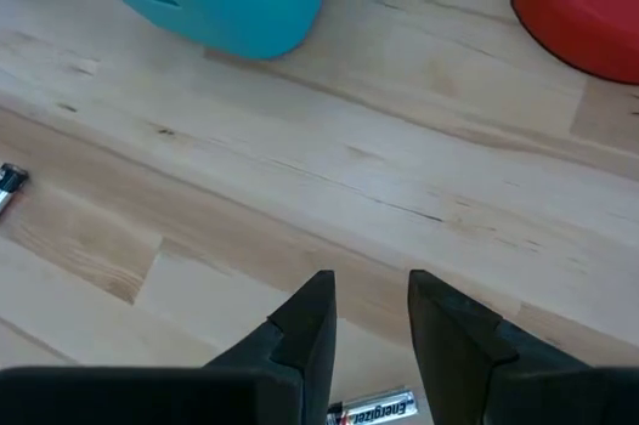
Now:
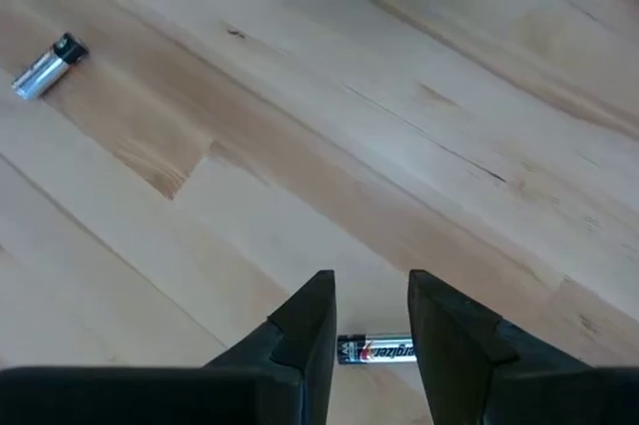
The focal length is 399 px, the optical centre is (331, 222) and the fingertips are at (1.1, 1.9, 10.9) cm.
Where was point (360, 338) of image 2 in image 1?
[337, 407]
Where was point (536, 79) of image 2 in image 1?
[450, 119]
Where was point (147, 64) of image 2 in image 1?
[87, 178]
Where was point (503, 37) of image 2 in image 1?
[411, 86]
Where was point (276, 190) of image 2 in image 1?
[231, 274]
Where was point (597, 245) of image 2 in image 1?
[545, 266]
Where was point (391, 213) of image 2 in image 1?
[344, 274]
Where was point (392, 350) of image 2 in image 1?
[370, 413]
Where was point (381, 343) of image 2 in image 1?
[358, 409]
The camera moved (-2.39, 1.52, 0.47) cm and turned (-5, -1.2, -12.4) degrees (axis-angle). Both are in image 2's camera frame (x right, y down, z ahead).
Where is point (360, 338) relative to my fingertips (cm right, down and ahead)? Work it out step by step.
In image 1: (337, 407)
Lens distortion: small
Without the rotation = (337, 407) rotated by (5, 1.2, 12.4) degrees = (310, 364)
Parallax in x = 310 - 360 = -50 px
Pixels from centre = 310 - 331 = -21 px
Depth = (focal length · move right - pixels from centre · move ahead) / parallax = (399 · (-2.39) - (-21) · 0.47) / (-50) = (-953.61 - (-9.87)) / (-50) = -943.74 / (-50) = 18.9 cm
Right of the camera = (x - centre x) · depth / focal length = (360 - 331) · 18.9 / 399 = 1.4 cm
Down from the camera = (y - centre y) · depth / focal length = (338 - 222) · 18.9 / 399 = 5.5 cm
Offset = (right, down, depth) - fingertips = (1.4, 5.5, 18.9) - (1.1, 1.9, 10.9) = (0.3, 3.6, 8.0) cm
Between the fingers? no
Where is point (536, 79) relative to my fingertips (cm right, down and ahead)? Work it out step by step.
In image 1: (450, 119)
Lens distortion: small
Without the rotation = (450, 119) rotated by (5, 1.2, 12.4) degrees = (486, 110)
Parallax in x = 486 - 536 = -50 px
Pixels from centre = 486 - 331 = 155 px
Depth = (focal length · move right - pixels from centre · move ahead) / parallax = (399 · (-2.39) - 155 · 0.47) / (-50) = (-953.61 - 72.85) / (-50) = -1026.46 / (-50) = 20.5 cm
Right of the camera ≈ 10.6 cm
Down from the camera ≈ -7.5 cm
Offset = (right, down, depth) - fingertips = (10.6, -7.5, 20.5) - (1.1, 1.9, 10.9) = (9.5, -9.4, 9.6) cm
Between the fingers? no
